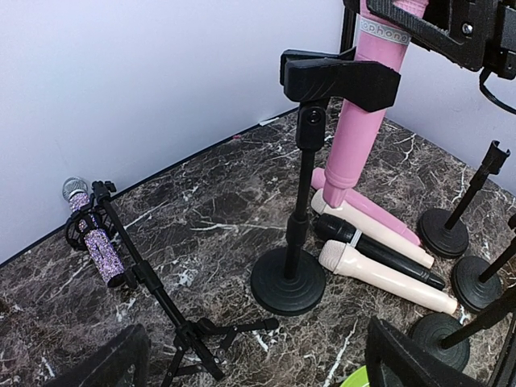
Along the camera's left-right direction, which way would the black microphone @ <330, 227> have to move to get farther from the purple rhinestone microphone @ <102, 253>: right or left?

Right.

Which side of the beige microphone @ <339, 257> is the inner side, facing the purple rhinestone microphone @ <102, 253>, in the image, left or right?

Left.

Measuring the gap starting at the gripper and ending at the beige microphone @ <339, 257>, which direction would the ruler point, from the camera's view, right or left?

Right.

